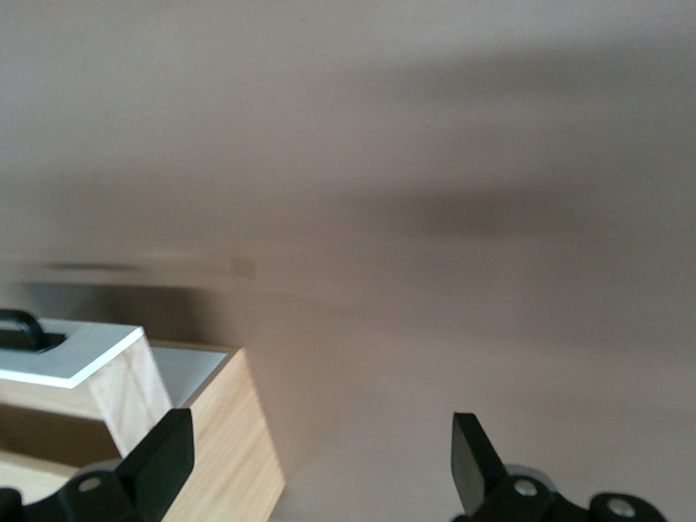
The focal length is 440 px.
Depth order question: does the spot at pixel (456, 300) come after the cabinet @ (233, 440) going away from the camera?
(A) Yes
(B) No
B
